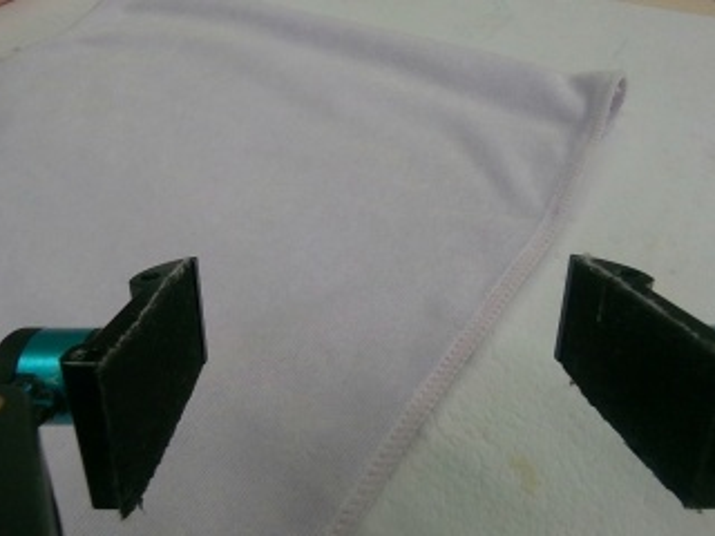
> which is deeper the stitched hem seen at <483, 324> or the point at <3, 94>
the point at <3, 94>
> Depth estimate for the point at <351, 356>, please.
~0.164 m
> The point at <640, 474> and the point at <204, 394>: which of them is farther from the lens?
the point at <204, 394>
